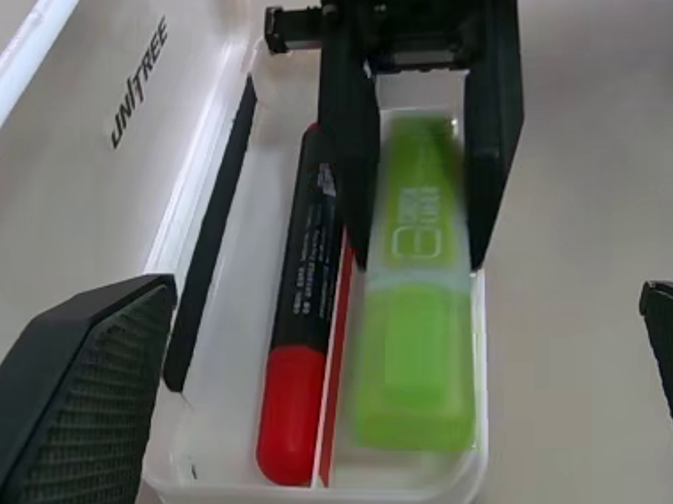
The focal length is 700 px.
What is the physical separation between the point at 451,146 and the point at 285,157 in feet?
0.258

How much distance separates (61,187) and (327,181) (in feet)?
0.277

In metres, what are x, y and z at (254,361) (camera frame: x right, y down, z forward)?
(-0.023, 0.031, 0.201)

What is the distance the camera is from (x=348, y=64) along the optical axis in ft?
0.594

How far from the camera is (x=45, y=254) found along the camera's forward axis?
15.0 cm

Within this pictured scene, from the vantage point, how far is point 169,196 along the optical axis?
22.0cm

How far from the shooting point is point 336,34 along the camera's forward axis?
0.605ft

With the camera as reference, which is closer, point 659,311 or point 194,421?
point 659,311

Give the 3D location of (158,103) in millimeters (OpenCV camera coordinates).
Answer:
(-53, -44, 210)

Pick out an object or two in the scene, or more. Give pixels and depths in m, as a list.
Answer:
- lime-green marker (409, 288): 0.167 m
- red marker (302, 361): 0.183 m

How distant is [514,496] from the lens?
16.3 cm

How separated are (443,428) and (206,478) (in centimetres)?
6.6

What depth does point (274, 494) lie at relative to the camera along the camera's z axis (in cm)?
15.6

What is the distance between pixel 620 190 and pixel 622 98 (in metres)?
0.047

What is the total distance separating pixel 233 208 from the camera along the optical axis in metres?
0.243

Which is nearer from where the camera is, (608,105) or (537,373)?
(537,373)

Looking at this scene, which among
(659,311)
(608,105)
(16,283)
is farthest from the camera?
(608,105)

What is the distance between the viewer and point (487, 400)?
0.180m
